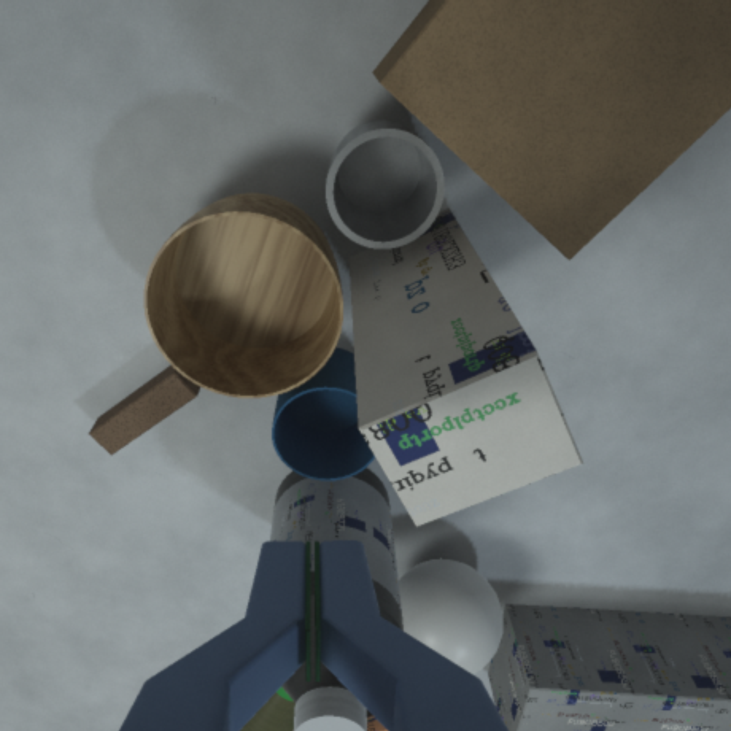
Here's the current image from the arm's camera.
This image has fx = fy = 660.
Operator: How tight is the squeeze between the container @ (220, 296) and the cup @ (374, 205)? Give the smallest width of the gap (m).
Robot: 0.011
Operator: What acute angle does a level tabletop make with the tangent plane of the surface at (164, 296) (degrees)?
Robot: 86
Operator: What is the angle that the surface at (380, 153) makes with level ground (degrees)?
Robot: 0
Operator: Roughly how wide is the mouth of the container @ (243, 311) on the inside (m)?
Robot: 0.083
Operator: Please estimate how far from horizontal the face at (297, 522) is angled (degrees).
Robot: 90
